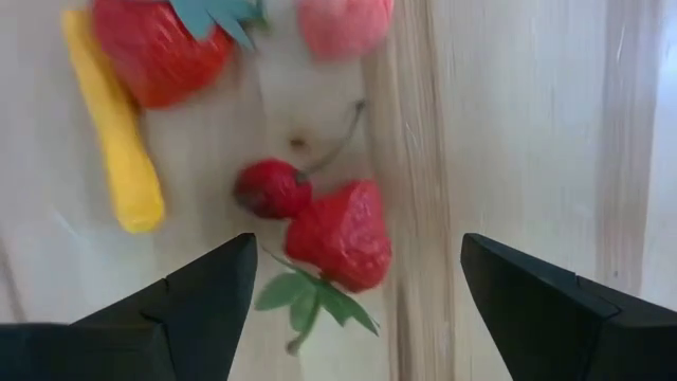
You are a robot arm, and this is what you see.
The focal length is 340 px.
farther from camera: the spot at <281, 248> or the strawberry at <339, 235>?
The spot at <281, 248>
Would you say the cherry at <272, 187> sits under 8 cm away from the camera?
No
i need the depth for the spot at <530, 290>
Around 7.7 cm
